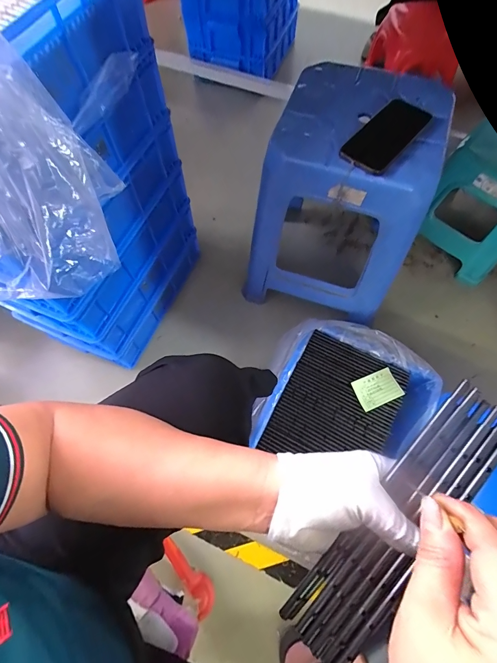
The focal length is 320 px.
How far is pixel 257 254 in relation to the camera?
69.2 centimetres

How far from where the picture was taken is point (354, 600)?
0.773 ft

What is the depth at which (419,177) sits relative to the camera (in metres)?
0.483

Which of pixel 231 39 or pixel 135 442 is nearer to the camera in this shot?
pixel 135 442

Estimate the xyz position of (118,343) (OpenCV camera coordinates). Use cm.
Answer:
(-28.4, 2.7, 70.9)

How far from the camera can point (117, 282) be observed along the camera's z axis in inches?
24.58

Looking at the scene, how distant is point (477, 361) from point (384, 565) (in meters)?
0.721

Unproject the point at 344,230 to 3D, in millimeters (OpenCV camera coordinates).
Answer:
(284, -300, 958)

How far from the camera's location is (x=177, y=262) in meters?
0.784

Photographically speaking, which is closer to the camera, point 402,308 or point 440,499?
point 440,499

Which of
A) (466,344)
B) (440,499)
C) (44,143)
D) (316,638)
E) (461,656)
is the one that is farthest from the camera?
(466,344)

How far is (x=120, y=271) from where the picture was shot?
0.622 metres

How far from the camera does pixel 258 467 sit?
24.2 centimetres

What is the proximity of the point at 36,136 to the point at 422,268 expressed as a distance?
36.24 inches

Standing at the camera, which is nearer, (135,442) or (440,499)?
(440,499)

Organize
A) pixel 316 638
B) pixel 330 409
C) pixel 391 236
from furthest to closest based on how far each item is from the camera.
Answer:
pixel 330 409, pixel 391 236, pixel 316 638

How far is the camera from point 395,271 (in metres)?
0.626

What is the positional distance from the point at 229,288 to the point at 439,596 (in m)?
0.766

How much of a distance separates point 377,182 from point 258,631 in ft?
2.670

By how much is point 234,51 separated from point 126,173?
0.828m

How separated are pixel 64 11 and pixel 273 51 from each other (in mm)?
971

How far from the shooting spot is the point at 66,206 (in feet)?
1.006

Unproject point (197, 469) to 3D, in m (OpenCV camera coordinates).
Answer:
(-0.039, 0.104, 0.245)
